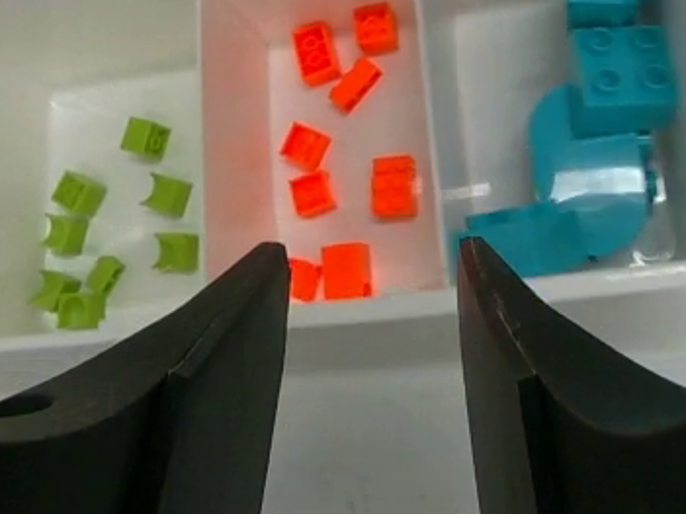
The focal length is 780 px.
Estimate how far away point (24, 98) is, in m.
0.37
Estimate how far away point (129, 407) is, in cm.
7.1
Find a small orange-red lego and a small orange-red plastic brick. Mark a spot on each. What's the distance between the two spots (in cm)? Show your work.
Small orange-red lego: at (362, 77), depth: about 33.1 cm
Small orange-red plastic brick: at (313, 38), depth: about 33.7 cm
Difference in the image plane: about 2.8 cm
Depth difference = 33.7 - 33.1 = 0.6 cm
Total distance = sqrt(difference in the image plane^2 + depth difference^2) = sqrt(2.8^2 + 0.6^2) = 2.9 cm
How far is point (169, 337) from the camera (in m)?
0.10
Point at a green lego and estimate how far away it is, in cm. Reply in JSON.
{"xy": [171, 194], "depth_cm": 34.5}
